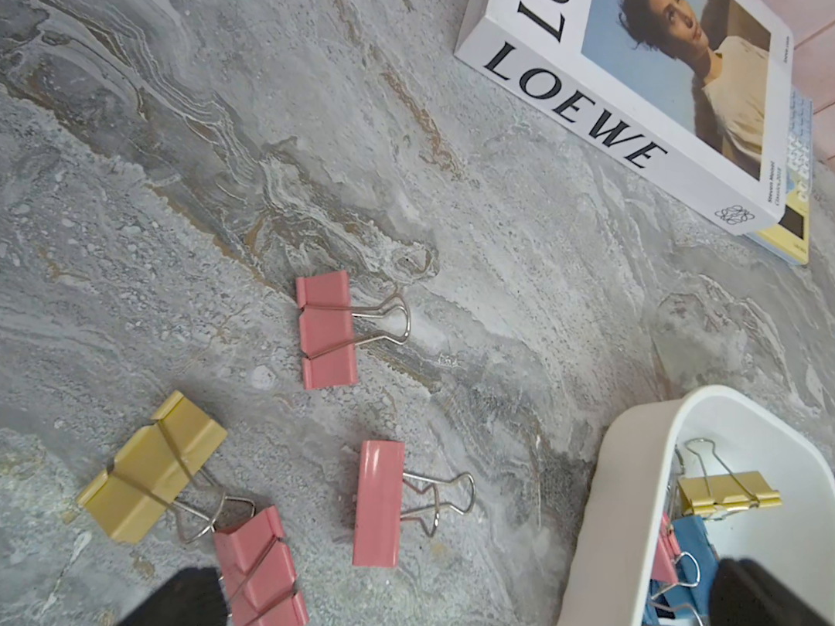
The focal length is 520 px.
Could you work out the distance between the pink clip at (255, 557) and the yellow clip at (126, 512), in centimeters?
5.1
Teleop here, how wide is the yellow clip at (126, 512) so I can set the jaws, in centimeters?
2.9
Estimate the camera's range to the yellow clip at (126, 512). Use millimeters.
193
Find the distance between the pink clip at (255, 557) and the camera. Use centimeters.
21.3
